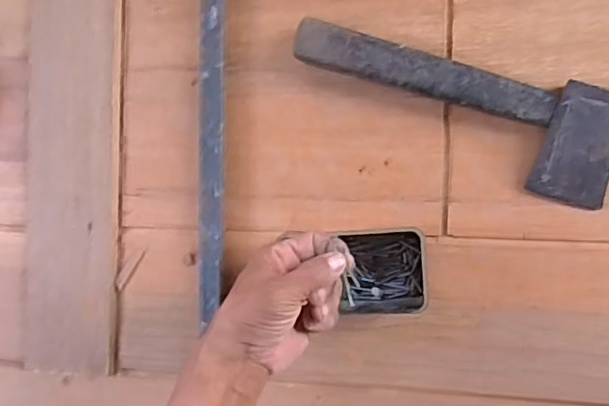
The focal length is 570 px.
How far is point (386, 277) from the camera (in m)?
0.53
